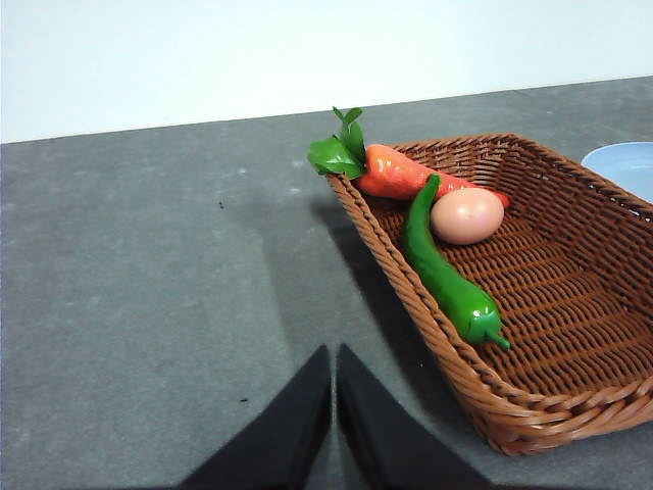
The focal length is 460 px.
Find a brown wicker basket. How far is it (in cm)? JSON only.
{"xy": [565, 270], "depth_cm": 34.6}
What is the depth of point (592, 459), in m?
0.232
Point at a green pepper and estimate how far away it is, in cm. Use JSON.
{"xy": [470, 308], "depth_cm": 25.8}
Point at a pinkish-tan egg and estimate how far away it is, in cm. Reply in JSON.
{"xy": [465, 216], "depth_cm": 35.3}
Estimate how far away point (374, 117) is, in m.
0.713
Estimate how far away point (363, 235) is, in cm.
30.1
